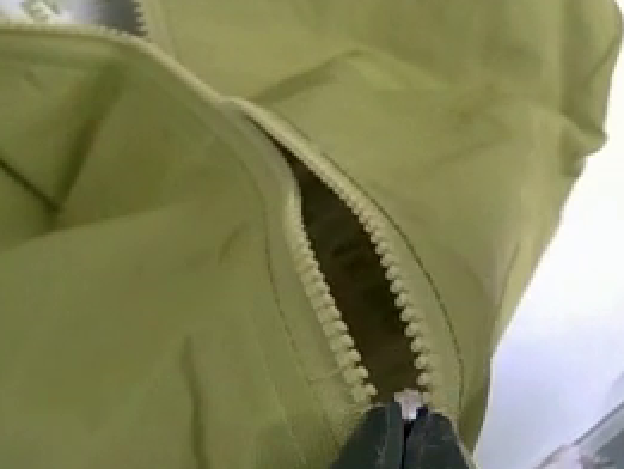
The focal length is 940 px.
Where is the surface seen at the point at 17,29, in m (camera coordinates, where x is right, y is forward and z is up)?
(-0.086, 0.299, 0.060)

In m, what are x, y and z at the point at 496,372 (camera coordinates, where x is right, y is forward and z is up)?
(0.095, 0.474, -0.071)

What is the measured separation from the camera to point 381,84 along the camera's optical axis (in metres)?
0.380

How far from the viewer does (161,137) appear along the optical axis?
0.948 feet

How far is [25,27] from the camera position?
29.9 cm

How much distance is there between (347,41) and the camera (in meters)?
0.403

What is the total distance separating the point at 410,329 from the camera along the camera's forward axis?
169 mm

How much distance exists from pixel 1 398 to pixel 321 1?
0.210 metres

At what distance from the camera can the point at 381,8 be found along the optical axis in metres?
0.404

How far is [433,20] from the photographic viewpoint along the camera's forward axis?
0.401 m

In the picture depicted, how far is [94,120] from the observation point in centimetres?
31.5

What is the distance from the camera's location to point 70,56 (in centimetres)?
30.2

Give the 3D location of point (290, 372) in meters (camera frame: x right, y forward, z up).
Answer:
(-0.004, 0.186, -0.027)
